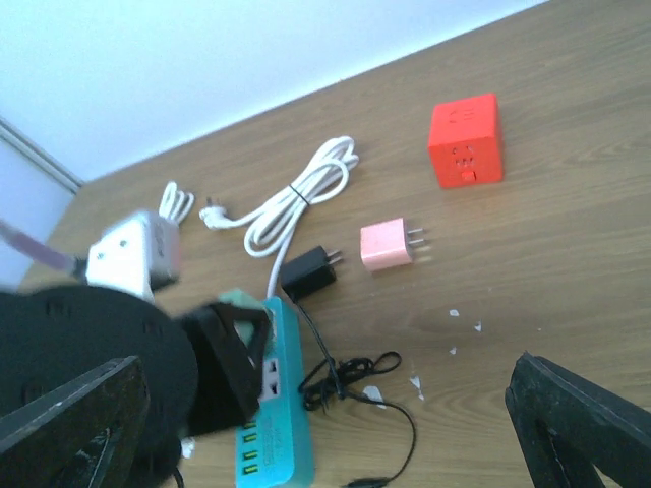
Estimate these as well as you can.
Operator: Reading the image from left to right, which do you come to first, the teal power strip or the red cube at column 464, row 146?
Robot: the teal power strip
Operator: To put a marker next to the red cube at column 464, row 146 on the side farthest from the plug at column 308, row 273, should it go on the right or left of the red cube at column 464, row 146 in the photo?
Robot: right
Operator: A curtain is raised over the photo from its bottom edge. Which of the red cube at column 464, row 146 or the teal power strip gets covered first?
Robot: the teal power strip
